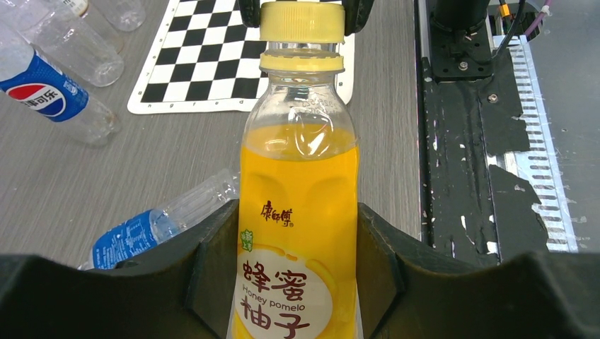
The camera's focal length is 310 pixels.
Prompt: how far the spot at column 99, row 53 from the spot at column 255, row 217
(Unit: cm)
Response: I get 49.4 centimeters.

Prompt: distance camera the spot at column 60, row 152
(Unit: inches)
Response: Estimated at 17.9 inches.

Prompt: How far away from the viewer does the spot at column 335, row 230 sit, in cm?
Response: The camera is 11.7 centimeters from the spot at column 335, row 230.

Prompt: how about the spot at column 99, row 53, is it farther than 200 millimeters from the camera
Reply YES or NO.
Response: YES.

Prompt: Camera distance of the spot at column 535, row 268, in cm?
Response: Roughly 3.6 centimeters from the viewpoint.

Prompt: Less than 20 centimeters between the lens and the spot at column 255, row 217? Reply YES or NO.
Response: YES.

